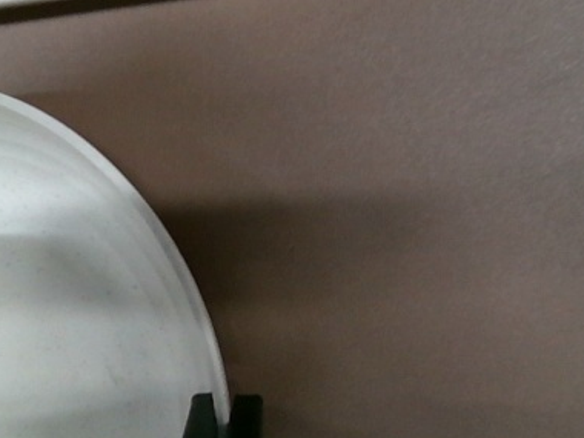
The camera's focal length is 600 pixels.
- Range to pixel (538, 238)? I need it in centimetres. A rough figure will do.
- 15 cm
- How far away from the viewer does pixel (474, 418) sit? I need it in centimetres. A rough figure will do.
- 16 cm
- Distance between pixel (318, 202) and pixel (200, 125) please
I need it in centimetres. A rough figure will do.
- 4 cm
